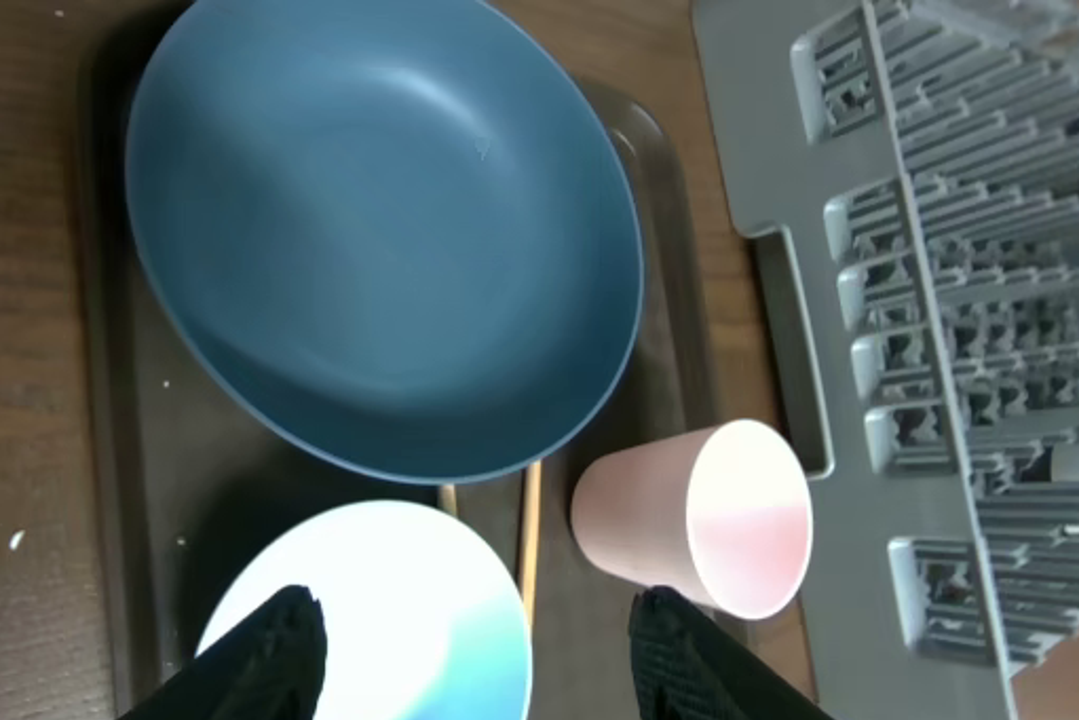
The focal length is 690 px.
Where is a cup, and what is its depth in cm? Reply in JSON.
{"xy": [683, 520], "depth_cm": 25.0}
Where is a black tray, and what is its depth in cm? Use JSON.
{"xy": [207, 484], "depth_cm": 24.6}
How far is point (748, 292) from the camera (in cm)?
42.9
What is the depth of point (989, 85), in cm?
52.5
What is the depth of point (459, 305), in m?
0.306
